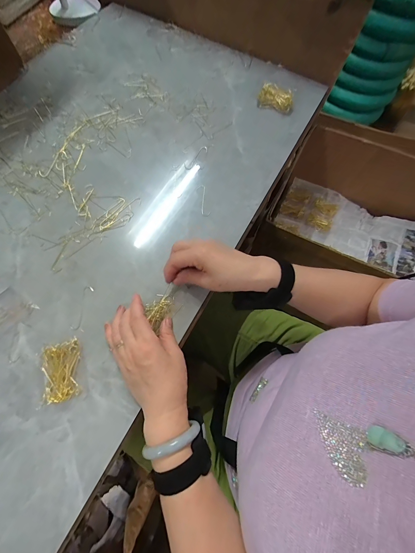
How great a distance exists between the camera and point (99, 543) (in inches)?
19.14

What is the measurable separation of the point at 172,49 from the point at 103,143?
1.113 ft

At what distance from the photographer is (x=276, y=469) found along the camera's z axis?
0.212 meters

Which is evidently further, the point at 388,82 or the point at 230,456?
the point at 388,82

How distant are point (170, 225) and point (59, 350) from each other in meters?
0.243

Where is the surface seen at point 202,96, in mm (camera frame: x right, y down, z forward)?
(-10, -387, 534)

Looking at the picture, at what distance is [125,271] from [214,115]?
0.381 m

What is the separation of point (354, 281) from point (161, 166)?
14.93 inches

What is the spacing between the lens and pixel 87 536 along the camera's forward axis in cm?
51.4

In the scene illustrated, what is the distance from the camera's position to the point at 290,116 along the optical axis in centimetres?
52.1

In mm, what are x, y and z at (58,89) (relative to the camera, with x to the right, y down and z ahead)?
(-317, -398, 528)

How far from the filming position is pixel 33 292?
364 mm

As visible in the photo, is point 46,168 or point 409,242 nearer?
point 46,168

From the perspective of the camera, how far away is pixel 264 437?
9.58 inches

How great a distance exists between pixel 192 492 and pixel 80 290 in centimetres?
28.7

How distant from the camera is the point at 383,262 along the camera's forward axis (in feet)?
2.322

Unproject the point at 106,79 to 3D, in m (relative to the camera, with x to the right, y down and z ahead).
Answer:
(-0.222, -0.436, 0.549)

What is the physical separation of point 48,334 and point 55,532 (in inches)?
8.64

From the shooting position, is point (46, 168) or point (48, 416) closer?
point (48, 416)

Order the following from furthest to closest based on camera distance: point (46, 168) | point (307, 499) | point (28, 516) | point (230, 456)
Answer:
point (46, 168), point (230, 456), point (28, 516), point (307, 499)

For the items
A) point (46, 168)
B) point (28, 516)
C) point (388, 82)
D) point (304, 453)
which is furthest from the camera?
point (388, 82)

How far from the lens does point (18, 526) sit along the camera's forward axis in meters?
0.273

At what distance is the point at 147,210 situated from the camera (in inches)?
16.58
